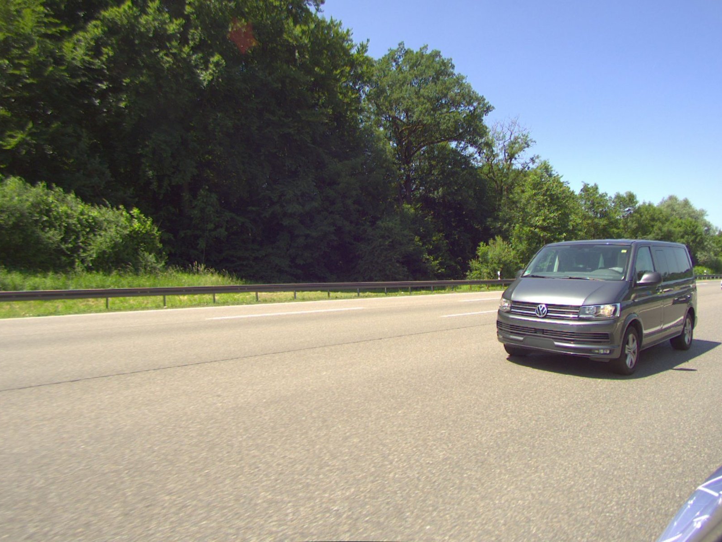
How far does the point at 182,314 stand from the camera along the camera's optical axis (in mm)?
14155

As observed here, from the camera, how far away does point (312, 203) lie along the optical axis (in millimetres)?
33647

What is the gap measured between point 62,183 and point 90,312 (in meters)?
13.2

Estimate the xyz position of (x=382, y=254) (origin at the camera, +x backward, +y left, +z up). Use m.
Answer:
(-36.03, -1.75, 1.31)

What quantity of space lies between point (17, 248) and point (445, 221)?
135ft

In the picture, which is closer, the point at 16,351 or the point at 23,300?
the point at 16,351

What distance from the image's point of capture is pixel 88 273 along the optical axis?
19.8 meters

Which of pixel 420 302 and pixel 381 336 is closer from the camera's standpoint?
pixel 381 336

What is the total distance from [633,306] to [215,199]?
1095 inches

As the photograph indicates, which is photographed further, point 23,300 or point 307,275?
point 307,275

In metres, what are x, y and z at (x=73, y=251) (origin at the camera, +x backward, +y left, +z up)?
(-19.52, 12.70, 0.80)

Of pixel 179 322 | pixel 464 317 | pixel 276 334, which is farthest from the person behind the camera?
pixel 464 317

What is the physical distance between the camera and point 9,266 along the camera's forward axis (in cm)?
1788

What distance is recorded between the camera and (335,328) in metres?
10.6

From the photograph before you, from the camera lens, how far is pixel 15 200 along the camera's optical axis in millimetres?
17749

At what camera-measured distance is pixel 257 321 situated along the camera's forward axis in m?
12.2

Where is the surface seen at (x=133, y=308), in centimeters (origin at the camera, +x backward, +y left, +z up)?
(-1596, 818, -128)

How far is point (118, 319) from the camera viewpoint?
12626 millimetres

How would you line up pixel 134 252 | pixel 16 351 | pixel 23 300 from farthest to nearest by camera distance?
pixel 134 252 > pixel 23 300 > pixel 16 351

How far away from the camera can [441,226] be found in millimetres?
55062

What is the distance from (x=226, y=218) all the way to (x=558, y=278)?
26.9 metres

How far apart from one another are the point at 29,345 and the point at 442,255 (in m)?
40.9

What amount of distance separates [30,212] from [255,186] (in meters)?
19.6
